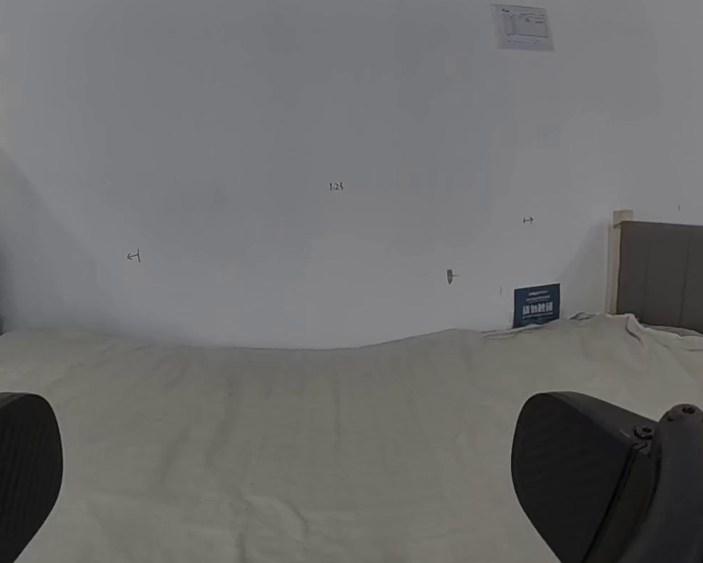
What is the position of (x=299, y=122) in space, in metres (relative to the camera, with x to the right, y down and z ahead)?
(-0.143, -0.454, 1.098)

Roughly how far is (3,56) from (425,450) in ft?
5.842

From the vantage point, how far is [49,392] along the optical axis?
704 millimetres

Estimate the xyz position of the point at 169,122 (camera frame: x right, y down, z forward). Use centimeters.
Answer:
(-54.3, -46.7, 106.2)

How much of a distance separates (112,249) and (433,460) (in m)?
1.081

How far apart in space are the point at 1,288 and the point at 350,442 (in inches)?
53.47

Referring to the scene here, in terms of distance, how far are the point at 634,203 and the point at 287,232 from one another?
48.13 inches

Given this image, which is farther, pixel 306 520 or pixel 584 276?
pixel 584 276

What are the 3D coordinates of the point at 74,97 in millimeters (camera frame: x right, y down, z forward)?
(-903, -571, 1012)

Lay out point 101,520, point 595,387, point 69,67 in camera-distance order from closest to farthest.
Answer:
point 101,520 → point 595,387 → point 69,67

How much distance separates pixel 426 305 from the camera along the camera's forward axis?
1.235 meters

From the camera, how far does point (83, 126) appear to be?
40.85 inches

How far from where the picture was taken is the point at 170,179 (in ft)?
3.605

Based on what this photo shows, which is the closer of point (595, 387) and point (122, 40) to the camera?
point (595, 387)

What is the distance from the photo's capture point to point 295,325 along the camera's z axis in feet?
3.973

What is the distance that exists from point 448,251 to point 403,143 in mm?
346

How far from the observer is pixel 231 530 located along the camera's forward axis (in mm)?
451

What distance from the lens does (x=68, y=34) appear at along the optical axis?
95.7 cm

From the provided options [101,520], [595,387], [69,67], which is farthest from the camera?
[69,67]

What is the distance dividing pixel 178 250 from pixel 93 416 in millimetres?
611

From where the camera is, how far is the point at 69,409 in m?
0.662

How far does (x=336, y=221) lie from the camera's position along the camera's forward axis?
1.165 metres

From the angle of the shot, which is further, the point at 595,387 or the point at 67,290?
the point at 67,290
